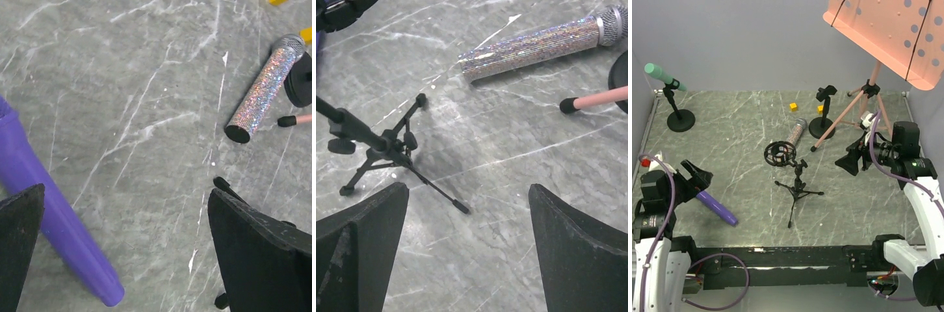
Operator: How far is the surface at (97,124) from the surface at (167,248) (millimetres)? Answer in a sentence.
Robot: The Euclidean distance from the surface at (97,124) to the surface at (167,248) measures 176 millimeters.
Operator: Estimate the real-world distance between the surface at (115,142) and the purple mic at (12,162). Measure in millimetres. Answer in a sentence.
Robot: Between the surface at (115,142) and the purple mic at (12,162), the distance is 122 millimeters.
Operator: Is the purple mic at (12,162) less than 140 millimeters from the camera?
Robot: no
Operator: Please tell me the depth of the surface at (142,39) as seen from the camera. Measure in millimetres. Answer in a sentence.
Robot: The picture puts the surface at (142,39) at a depth of 337 millimeters.
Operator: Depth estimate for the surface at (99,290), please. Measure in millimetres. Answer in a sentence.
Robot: The estimated depth of the surface at (99,290) from the camera is 263 millimeters.
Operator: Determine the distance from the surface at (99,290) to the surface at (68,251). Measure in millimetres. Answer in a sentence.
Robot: Measured point to point, the surface at (99,290) and the surface at (68,251) are 53 millimeters apart.
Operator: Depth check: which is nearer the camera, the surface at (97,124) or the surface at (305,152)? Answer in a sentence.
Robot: The nearer to the camera, of the surface at (97,124) and the surface at (305,152), is the surface at (97,124).
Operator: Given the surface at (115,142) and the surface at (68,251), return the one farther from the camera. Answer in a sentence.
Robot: In this photo, of the surface at (115,142) and the surface at (68,251), the more distant one is the surface at (115,142).
